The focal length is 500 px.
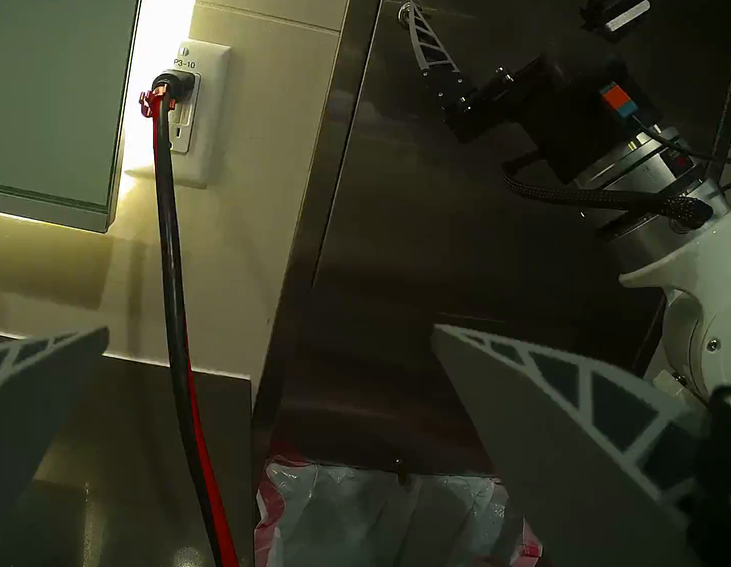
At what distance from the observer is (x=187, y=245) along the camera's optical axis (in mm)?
426

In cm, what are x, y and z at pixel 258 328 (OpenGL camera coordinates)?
(-9.9, -4.7, -47.4)

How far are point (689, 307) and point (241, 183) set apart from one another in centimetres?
33.1

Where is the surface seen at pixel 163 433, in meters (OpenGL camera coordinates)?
(-0.162, -0.129, -0.400)

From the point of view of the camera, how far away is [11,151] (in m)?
0.309

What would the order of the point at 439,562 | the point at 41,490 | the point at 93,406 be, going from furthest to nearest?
the point at 439,562 > the point at 93,406 > the point at 41,490

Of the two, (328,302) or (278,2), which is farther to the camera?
(328,302)

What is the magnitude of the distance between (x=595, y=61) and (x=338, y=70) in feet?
0.687

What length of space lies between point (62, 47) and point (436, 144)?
0.316 m

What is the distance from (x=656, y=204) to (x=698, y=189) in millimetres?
26

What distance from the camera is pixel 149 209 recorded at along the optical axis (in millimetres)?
405

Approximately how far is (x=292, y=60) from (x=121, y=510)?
36.6 centimetres

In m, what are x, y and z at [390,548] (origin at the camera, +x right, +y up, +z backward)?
(0.041, -0.373, -0.723)

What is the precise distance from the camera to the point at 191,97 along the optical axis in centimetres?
36.8

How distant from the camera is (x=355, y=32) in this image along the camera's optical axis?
38.1cm

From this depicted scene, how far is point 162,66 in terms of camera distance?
35.7 centimetres

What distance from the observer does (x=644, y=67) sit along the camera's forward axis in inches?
17.84

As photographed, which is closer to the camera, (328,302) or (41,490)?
(41,490)

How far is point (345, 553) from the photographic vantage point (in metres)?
0.707

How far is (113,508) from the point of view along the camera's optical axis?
0.325 m

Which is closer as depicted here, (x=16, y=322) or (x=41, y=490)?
(x=41, y=490)

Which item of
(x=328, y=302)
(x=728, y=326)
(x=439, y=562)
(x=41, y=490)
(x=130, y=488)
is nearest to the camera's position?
(x=728, y=326)

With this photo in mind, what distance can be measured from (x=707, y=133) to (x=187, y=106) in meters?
0.516
